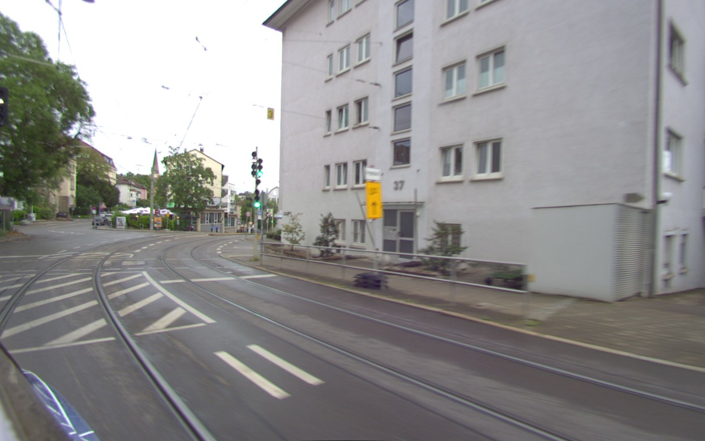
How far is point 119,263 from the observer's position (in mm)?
14369

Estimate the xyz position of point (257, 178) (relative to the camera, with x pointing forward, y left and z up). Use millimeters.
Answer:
(16679, 4098, 1811)

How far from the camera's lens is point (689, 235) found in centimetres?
1178

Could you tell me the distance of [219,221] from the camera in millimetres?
76257

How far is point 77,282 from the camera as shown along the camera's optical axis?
365 inches

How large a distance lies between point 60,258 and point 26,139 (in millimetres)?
16789

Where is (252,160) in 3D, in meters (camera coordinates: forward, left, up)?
(16.65, 4.30, 2.59)

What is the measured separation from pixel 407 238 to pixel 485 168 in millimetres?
3980

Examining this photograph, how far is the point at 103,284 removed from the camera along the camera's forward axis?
8999 millimetres

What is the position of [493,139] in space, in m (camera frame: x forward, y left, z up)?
(11.96, -4.79, 2.54)

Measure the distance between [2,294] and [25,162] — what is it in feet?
92.4

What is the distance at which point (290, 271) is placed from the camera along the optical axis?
1166 centimetres

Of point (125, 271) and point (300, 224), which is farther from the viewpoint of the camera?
point (300, 224)

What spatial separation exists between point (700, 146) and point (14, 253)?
2882 cm

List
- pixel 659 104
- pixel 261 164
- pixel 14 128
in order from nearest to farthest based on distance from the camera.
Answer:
pixel 659 104
pixel 261 164
pixel 14 128

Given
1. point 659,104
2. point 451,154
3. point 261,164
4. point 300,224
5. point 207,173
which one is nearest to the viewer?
point 659,104

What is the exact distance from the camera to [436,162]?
13.6 meters

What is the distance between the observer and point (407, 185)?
48.1 feet

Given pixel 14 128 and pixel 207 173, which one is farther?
pixel 207 173

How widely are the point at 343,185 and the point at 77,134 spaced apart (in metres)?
27.8

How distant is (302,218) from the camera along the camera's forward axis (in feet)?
68.8

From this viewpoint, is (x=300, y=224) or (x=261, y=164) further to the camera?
(x=300, y=224)

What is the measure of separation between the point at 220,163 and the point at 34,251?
5862cm
